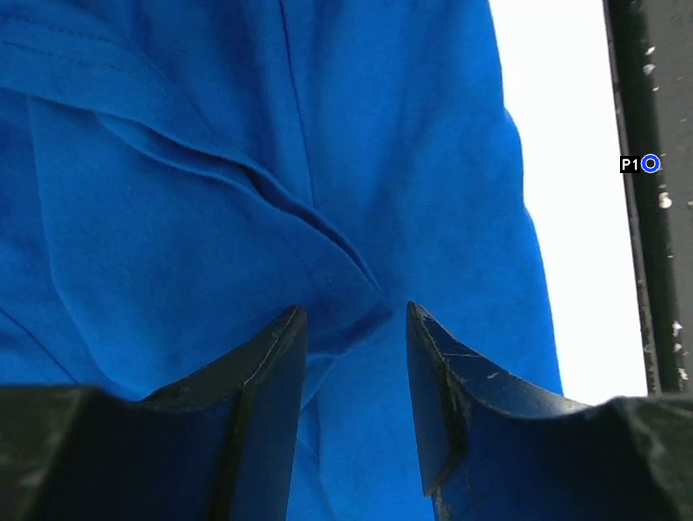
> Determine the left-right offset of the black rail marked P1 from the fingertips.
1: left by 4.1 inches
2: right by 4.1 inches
2: right by 4.1 inches
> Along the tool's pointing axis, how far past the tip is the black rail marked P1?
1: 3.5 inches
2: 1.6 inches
2: 1.6 inches
